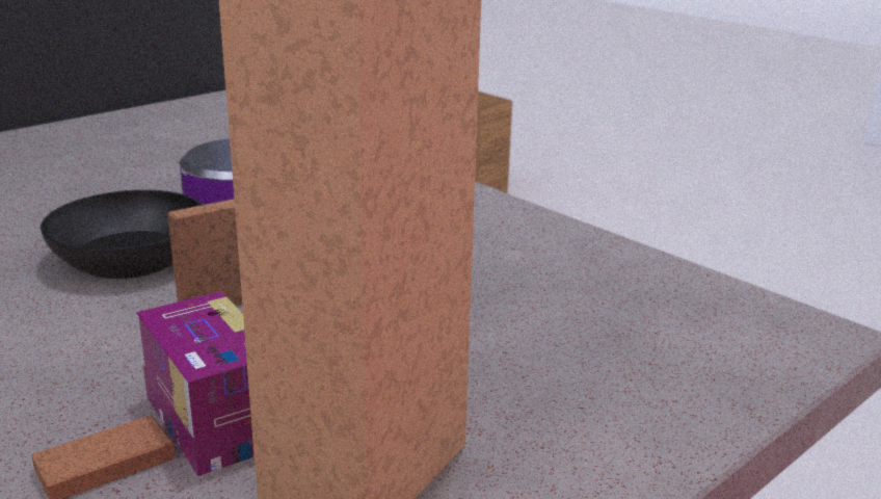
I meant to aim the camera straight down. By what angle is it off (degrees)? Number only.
66

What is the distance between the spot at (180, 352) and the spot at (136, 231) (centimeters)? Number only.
24.6

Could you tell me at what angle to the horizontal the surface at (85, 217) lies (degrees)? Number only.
60

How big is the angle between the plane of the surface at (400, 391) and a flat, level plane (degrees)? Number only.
90

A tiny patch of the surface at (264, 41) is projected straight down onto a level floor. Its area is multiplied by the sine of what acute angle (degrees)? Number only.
0

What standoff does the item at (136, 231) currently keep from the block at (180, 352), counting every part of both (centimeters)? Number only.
11.3

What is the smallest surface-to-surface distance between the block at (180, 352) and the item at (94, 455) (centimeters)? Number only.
0.4

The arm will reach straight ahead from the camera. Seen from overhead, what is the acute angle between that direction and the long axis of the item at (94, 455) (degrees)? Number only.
54

